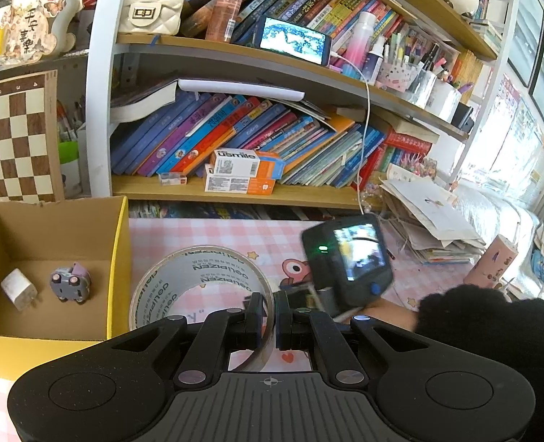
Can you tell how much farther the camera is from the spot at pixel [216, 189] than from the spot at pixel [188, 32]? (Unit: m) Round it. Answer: 0.16 m
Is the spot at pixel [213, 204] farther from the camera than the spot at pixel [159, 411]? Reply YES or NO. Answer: YES
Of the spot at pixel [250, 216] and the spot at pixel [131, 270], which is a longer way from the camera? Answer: The spot at pixel [250, 216]
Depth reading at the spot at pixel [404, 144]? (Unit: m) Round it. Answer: 0.70 m
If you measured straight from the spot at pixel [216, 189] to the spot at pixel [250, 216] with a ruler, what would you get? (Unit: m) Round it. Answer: 0.17 m
